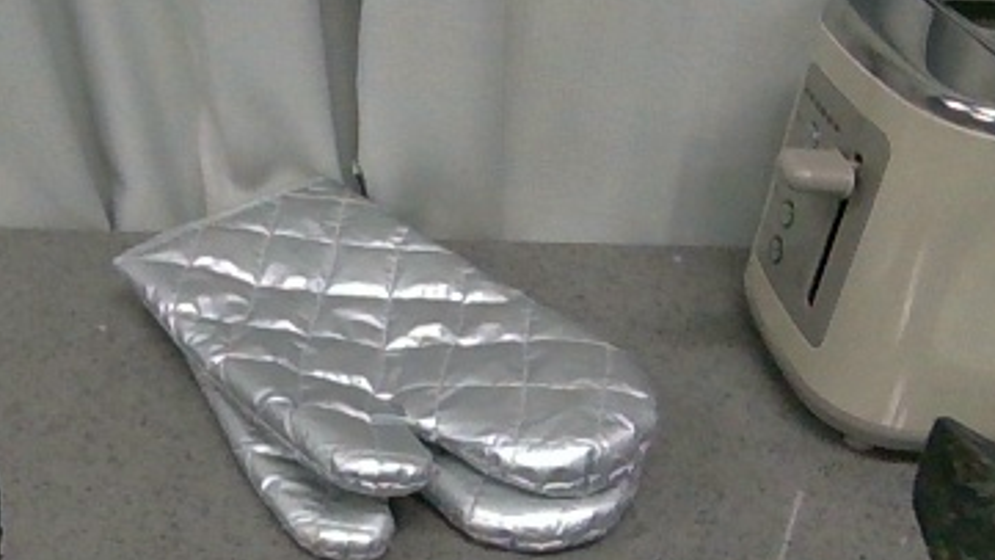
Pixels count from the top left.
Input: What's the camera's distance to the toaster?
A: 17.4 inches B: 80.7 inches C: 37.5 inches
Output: A
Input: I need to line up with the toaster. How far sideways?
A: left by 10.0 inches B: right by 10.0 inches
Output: B
